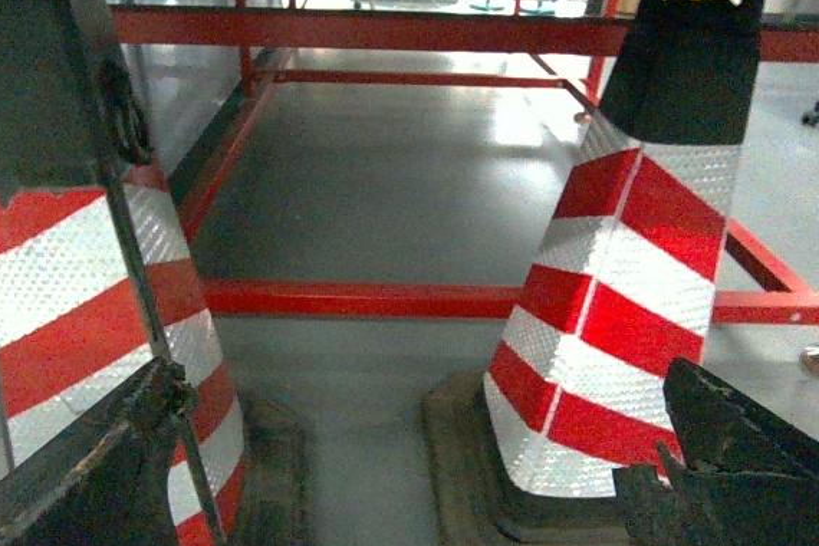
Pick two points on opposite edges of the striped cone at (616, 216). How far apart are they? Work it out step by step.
True span ≈ 16.0 cm
Edge pixels: (559, 202), (722, 244)
Apparent span = √((722 - 559)² + (244 - 202)²) = 168 px
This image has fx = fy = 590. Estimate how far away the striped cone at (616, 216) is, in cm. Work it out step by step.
Depth = focal length · true span / apparent span = 590 · 16.0 / 168 = 56.2 cm
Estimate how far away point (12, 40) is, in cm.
37.9
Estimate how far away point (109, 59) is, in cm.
42.9
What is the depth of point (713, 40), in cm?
47.8
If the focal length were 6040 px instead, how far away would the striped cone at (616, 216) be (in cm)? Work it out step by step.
Depth = focal length · true span / apparent span = 6040 · 16.0 / 168 = 575.2 cm
